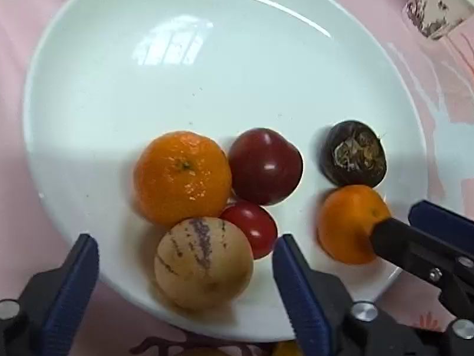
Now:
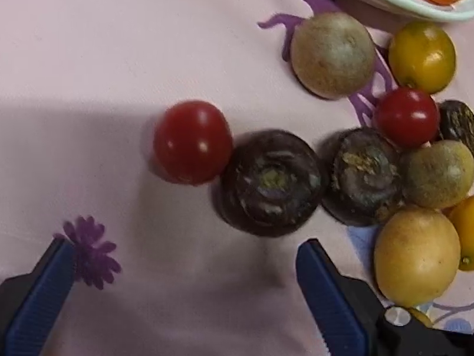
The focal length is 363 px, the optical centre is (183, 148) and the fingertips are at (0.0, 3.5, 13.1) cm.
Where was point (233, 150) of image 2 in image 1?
out of view
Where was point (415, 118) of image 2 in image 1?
out of view
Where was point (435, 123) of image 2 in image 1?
out of view
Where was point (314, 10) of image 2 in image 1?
[187, 337]
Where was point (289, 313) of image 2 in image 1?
out of view
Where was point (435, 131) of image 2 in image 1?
out of view
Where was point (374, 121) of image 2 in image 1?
out of view
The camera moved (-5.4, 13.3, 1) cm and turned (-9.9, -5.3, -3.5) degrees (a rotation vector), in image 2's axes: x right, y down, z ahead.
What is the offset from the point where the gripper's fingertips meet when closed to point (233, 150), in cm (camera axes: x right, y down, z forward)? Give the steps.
In image 1: out of view, so can't triangulate
Estimated depth ≈ 13.8 cm
Right of the camera = (x − centre x) × depth / focal length = (233 − 183) × 13.8 / 363 = 1.9 cm
Down from the camera = (y − centre y) × depth / focal length = (150 − 148) × 13.8 / 363 = 0.1 cm
From the fingertips = (right, down, depth) − fingertips = (1.9, 0.1, 13.8) − (0.0, 3.5, 13.1) = (1.9, -3.4, 0.7) cm
Between the fingers? no
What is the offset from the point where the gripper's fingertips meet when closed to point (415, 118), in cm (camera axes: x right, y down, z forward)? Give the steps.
In image 1: out of view, so can't triangulate
Estimated depth ≈ 14.1 cm
Right of the camera ≈ 10.6 cm
Down from the camera ≈ -1.3 cm
From the fingertips = (right, down, depth) − fingertips = (10.6, -1.3, 14.1) − (0.0, 3.5, 13.1) = (10.6, -4.8, 1.0) cm
Between the fingers? no
